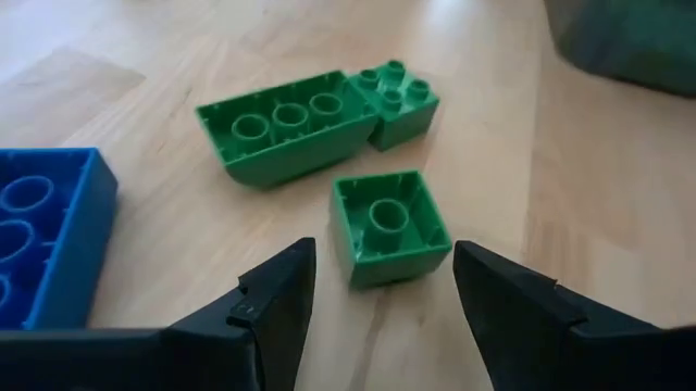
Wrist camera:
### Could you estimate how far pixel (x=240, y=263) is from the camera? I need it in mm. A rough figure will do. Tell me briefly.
The camera is separated from pixel (x=240, y=263) by 121 mm.

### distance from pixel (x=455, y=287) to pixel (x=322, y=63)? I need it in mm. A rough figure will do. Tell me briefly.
The estimated distance from pixel (x=322, y=63) to pixel (x=455, y=287) is 137 mm.

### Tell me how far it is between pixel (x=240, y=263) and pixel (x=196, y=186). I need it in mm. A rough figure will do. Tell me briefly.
Straight-line distance, pixel (x=240, y=263) to pixel (x=196, y=186): 39 mm.

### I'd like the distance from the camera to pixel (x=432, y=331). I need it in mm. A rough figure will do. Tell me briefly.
In this image, the depth of pixel (x=432, y=331) is roughly 116 mm.

